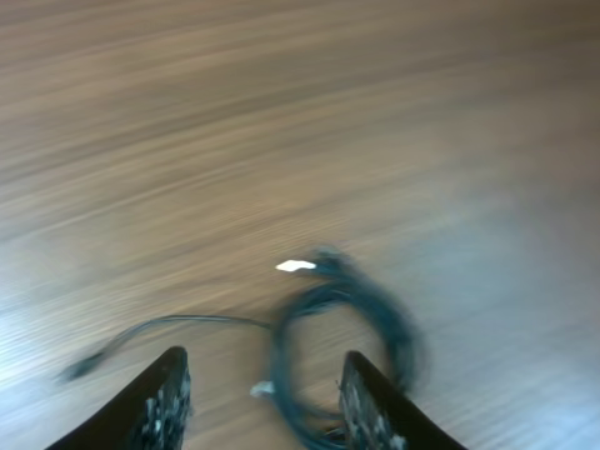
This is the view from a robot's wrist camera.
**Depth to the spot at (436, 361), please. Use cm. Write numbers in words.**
Thirty-five centimetres.

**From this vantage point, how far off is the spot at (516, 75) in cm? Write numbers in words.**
Forty-four centimetres.

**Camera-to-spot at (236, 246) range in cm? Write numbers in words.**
Thirty-three centimetres.

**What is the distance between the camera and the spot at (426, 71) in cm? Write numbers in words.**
Forty-two centimetres.

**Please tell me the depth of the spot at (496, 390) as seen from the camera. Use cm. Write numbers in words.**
Thirty-five centimetres.

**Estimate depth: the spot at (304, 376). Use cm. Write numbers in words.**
Thirty-two centimetres.

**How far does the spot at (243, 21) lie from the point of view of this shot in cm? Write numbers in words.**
Thirty-eight centimetres.

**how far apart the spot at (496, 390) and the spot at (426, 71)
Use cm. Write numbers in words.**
Thirty centimetres.

